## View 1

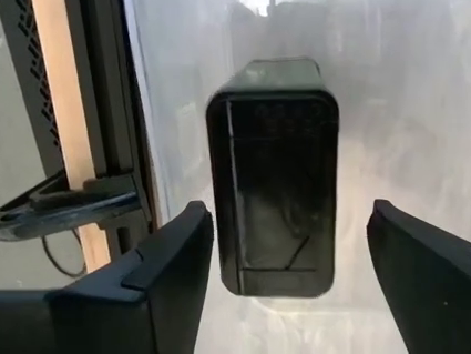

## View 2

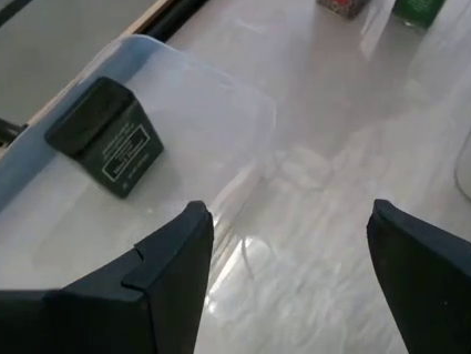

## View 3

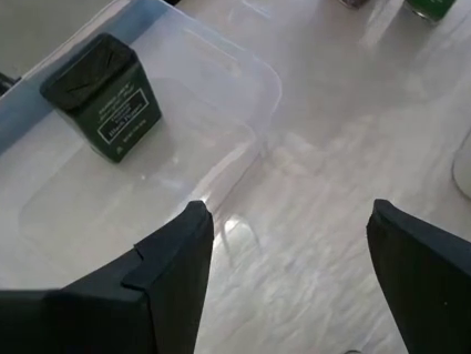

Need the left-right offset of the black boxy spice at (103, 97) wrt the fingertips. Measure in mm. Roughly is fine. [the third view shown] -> Estimate: 107 millimetres to the left.
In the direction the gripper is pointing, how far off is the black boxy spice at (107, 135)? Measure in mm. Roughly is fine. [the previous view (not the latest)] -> About 128 millimetres along the axis.
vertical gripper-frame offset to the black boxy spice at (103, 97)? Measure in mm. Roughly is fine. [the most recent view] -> Just 15 millimetres up.
